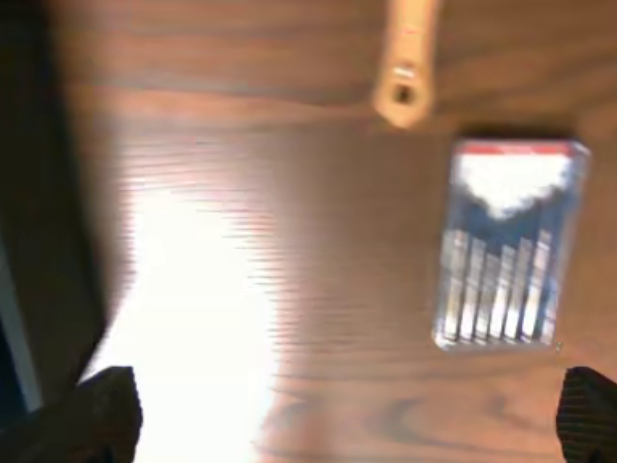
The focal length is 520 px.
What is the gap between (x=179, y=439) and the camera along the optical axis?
0.355 metres

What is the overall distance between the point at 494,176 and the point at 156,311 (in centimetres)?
21.1

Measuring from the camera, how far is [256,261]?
1.004 feet

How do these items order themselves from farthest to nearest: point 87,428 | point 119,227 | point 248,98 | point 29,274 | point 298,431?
point 298,431 → point 119,227 → point 248,98 → point 29,274 → point 87,428

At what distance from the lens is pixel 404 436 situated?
363 millimetres

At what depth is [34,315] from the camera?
24.2cm

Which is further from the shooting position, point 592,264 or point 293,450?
point 293,450

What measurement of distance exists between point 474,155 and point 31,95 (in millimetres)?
224

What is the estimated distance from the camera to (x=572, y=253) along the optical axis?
310mm

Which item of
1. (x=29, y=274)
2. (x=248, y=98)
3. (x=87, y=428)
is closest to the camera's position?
(x=87, y=428)

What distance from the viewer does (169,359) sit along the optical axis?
0.330 meters

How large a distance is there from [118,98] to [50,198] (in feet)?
0.194

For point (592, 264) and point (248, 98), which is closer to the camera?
point (248, 98)

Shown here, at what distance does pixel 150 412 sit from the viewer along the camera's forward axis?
34.5cm

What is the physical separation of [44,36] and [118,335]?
0.170 meters

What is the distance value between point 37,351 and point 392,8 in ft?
0.756

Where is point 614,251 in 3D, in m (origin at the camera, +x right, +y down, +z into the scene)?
(0.191, 0.013, 0.312)

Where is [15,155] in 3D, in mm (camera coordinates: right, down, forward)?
(-127, -33, 234)

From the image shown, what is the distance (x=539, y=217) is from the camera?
297 millimetres

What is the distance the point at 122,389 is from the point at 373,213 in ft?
0.715

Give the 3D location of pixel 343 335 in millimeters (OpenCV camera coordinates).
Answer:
(22, 65, 328)

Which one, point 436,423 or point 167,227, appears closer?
point 167,227

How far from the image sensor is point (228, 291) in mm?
313
